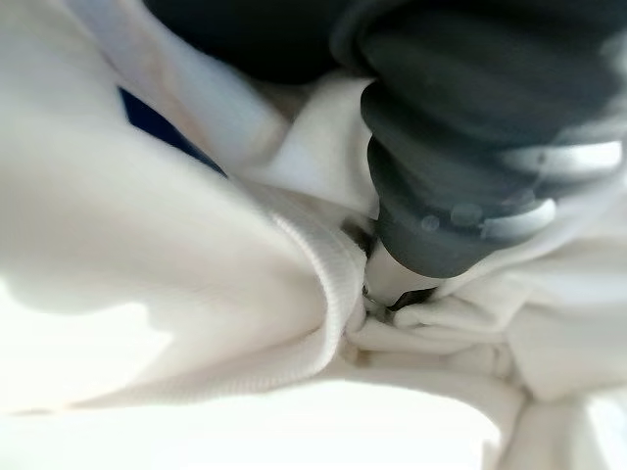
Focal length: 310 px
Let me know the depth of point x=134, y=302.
9 cm
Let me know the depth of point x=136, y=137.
8 cm
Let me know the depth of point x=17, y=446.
9 cm
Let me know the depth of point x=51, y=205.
8 cm
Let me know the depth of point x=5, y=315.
8 cm
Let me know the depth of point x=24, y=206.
8 cm
